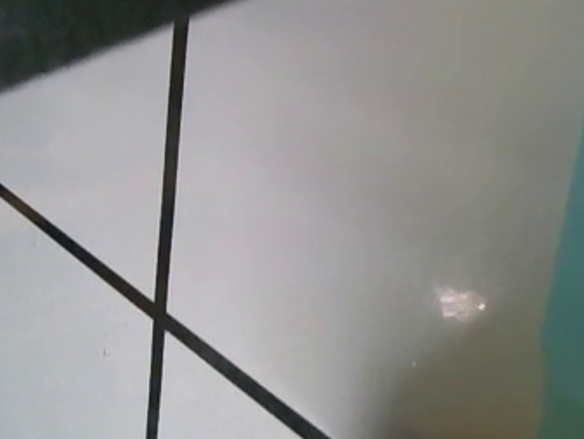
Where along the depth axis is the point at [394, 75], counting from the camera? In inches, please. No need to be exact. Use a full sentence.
In camera coordinates, the point at [394, 75] has a depth of 3 in.
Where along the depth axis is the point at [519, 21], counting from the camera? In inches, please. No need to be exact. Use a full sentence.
In camera coordinates, the point at [519, 21] has a depth of 3 in.
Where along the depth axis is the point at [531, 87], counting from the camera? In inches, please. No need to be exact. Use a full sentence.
In camera coordinates, the point at [531, 87] has a depth of 3 in.
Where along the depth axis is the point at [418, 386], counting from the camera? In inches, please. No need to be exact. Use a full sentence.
In camera coordinates, the point at [418, 386] has a depth of 4 in.
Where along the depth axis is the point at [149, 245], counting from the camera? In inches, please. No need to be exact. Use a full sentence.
In camera coordinates, the point at [149, 245] has a depth of 5 in.
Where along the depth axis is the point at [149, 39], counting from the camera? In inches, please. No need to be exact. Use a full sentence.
In camera coordinates, the point at [149, 39] has a depth of 5 in.
